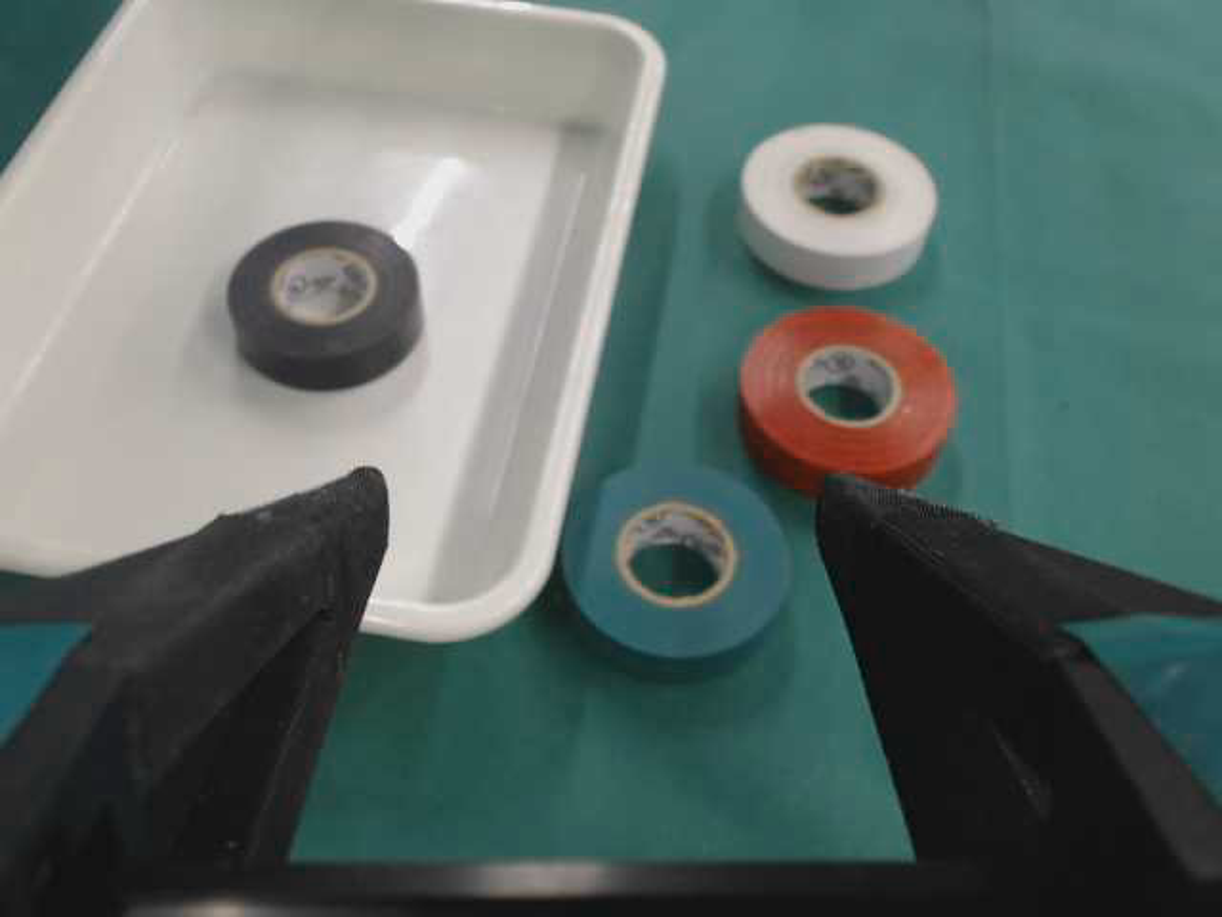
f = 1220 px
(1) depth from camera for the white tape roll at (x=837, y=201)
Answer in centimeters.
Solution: About 48.6 cm.
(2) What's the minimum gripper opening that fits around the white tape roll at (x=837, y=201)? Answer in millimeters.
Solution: About 73 mm.
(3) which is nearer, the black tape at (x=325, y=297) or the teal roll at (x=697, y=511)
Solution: The teal roll.
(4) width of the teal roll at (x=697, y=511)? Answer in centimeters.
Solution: About 6.9 cm.
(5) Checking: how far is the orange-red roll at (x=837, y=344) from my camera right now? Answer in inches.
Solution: About 16.7 in.
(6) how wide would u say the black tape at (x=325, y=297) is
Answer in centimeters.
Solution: About 6.4 cm.
